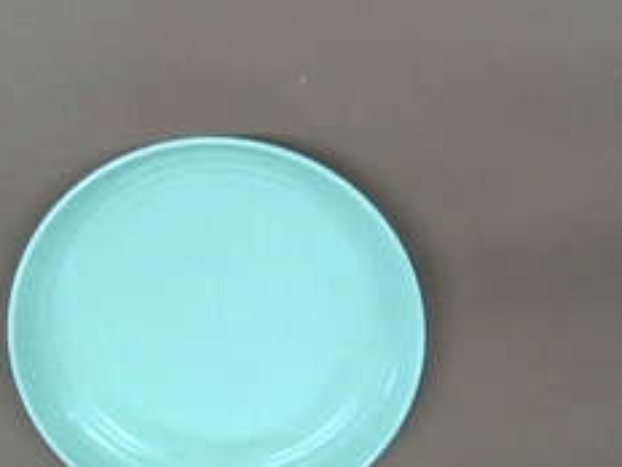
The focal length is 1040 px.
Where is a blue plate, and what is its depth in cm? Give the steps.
Location: (215, 301)
Endpoints: (9, 331), (424, 331)
Span in pixels = 424 − 9 = 415 px
True span ≈ 19.9 cm
Distance = focal length × true span ÷ span in pixels = 1040 × 19.9 ÷ 415 = 49.9 cm
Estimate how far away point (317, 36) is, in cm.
48.7
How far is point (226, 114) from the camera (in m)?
0.495
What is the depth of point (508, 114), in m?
0.496
